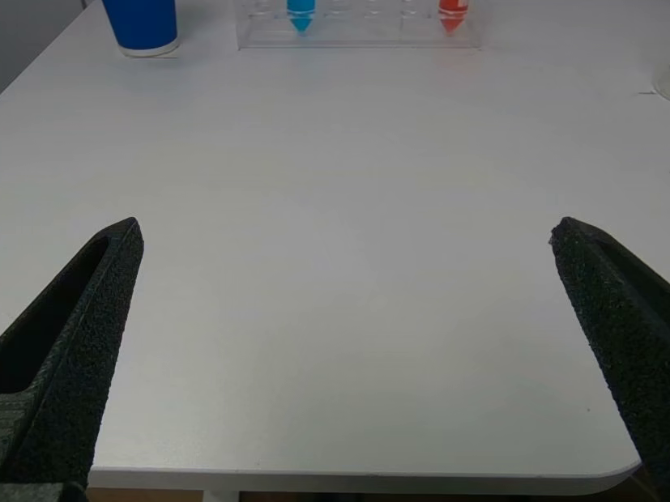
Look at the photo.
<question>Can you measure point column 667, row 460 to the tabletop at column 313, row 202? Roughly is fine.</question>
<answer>0.28 metres</answer>
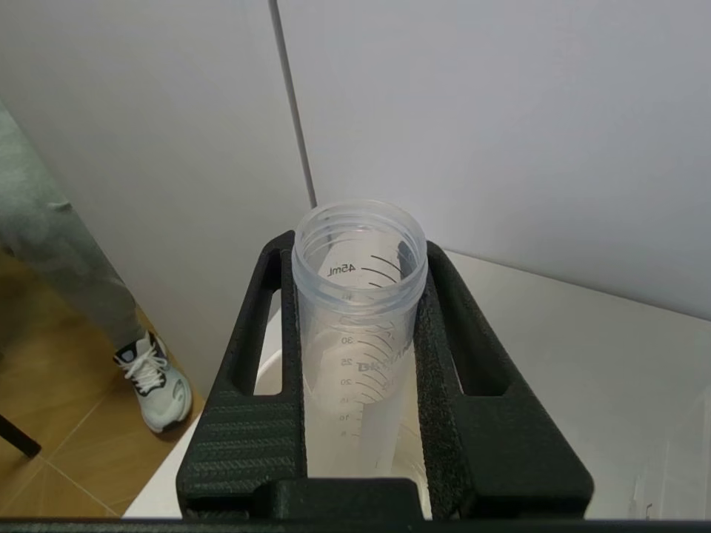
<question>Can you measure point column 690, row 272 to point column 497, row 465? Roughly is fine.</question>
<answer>0.27 metres</answer>
